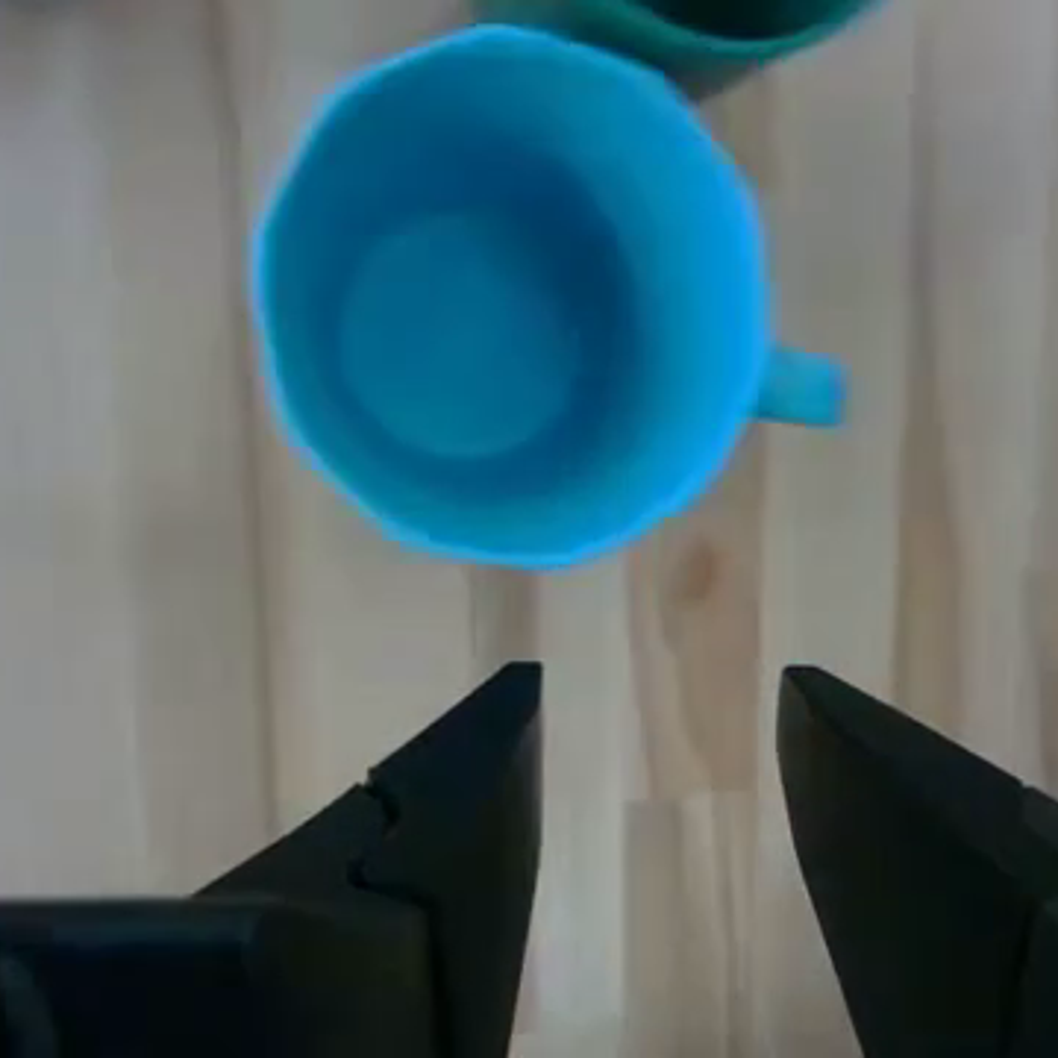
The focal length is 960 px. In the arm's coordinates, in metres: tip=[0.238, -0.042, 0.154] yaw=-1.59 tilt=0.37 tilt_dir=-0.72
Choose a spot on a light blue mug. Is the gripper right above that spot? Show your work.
Light blue mug: pixel (506, 295)
Spot straight below the gripper: (479, 568)
Offset right in the image ≈ 0.006 m
Offset up in the image ≈ 0.071 m
Image right, in the arm's axes = (cos(yaw), sin(yaw)) = (cos(-1.59), sin(-1.59)) = (-0.019, -1.000)
Image up, in the arm's axes = (-sin(yaw), cos(yaw)) = (1.000, -0.019)
Move = offset right · image right + offset up · image up = 0.006 · (-0.019, -1.000) + 0.071 · (1.000, -0.019) = (0.071, -0.007) m
Target = tip + move = (0.238, -0.042) + (0.071, -0.007) = (0.309, -0.049) m
Distance to move = √(0.071² + (-0.007)²) = 0.071 m
Lined up (within 0.02 m)? 0.071 ≥ 0.02, so no
